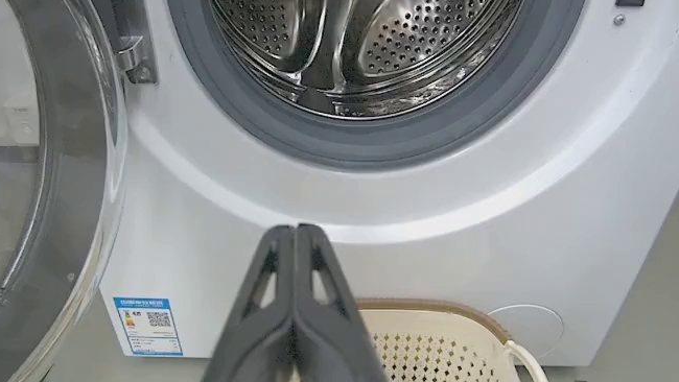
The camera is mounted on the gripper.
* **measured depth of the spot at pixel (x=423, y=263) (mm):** 553
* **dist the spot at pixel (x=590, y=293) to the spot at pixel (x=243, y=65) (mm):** 448
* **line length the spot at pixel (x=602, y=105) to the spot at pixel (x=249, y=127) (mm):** 320
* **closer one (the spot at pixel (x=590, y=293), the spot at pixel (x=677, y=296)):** spot at pixel (x=590, y=293)
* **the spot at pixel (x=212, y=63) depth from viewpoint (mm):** 447
